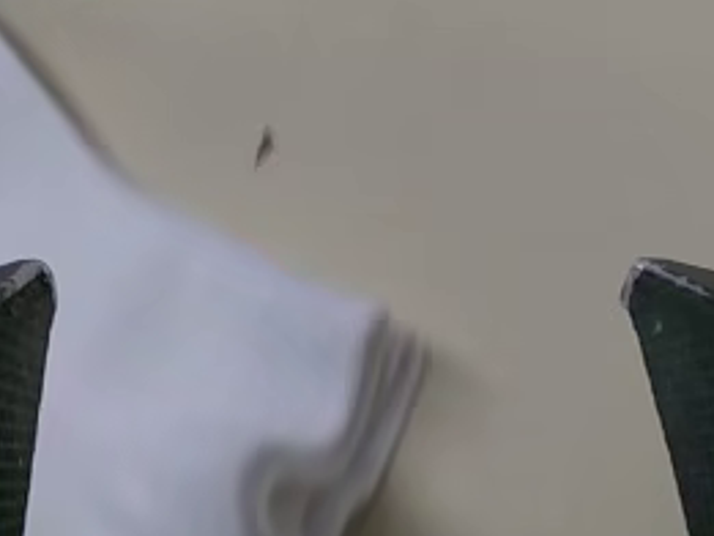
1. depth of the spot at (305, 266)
About 0.182 m.
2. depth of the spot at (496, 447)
About 0.157 m.
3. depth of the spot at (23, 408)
About 0.092 m.
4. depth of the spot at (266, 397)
About 0.166 m.
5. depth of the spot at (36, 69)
About 0.225 m.
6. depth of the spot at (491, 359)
About 0.164 m.
